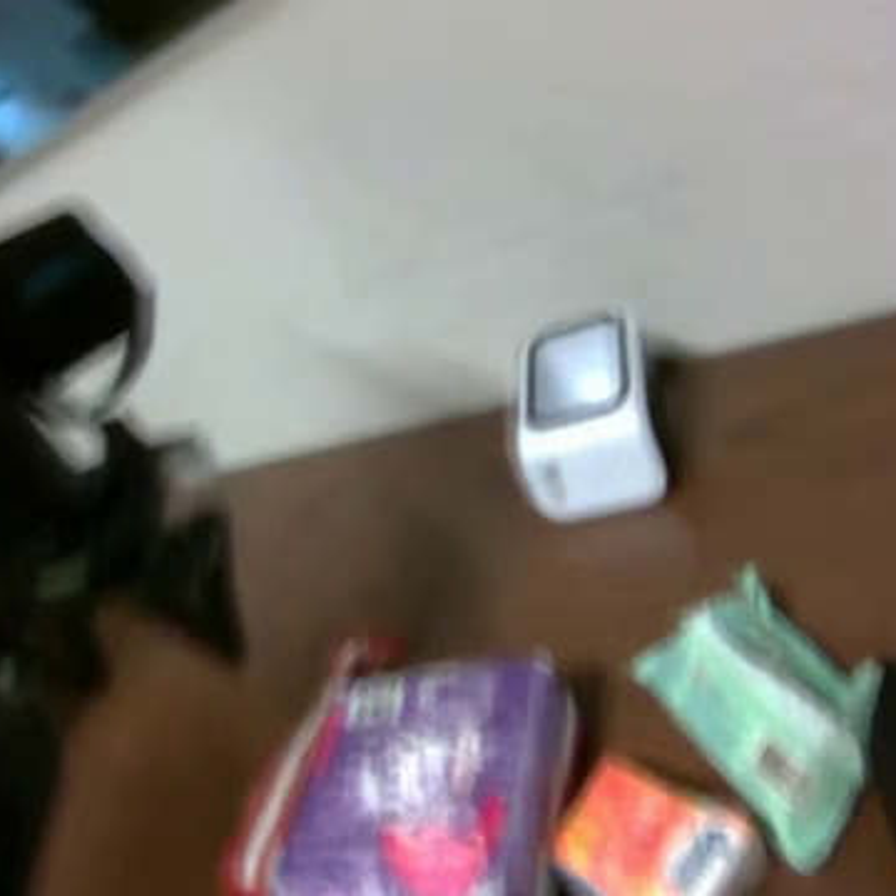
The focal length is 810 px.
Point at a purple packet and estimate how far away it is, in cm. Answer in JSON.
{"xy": [429, 807], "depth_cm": 34.1}
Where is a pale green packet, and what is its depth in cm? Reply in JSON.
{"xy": [755, 693], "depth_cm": 33.3}
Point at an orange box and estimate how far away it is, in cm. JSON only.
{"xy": [655, 842], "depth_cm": 31.0}
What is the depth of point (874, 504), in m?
0.43
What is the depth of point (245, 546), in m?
0.74
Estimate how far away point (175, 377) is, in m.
0.83
